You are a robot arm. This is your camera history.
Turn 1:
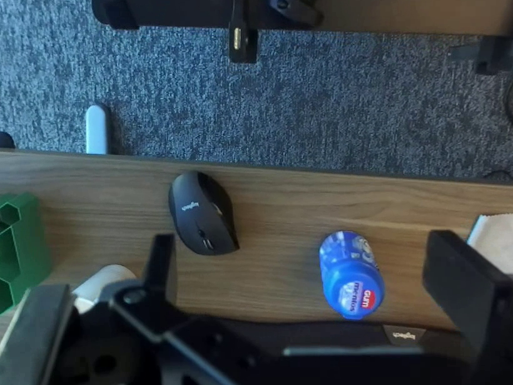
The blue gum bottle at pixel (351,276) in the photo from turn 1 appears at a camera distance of 42.9 cm.
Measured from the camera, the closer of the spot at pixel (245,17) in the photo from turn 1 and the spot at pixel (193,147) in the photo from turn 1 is the spot at pixel (245,17) in the photo from turn 1.
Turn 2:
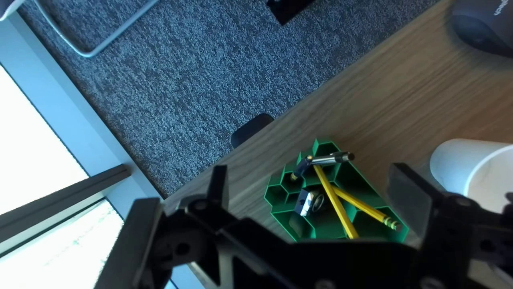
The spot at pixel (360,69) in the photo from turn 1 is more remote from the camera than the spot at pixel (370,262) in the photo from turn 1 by 72.0 cm.
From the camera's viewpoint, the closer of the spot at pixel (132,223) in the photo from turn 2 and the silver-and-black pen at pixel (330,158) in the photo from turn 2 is the spot at pixel (132,223) in the photo from turn 2.
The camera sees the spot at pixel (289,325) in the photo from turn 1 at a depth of 55.3 cm.
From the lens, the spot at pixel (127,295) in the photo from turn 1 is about 11.1 cm away.
